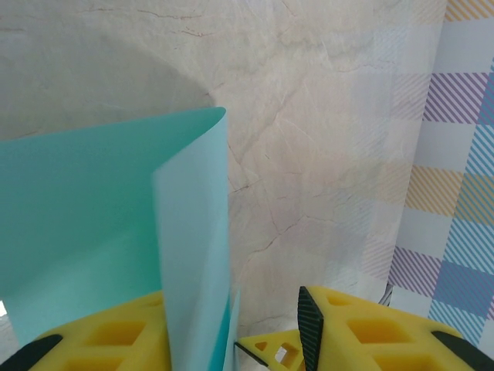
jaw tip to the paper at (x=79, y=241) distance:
6 centimetres
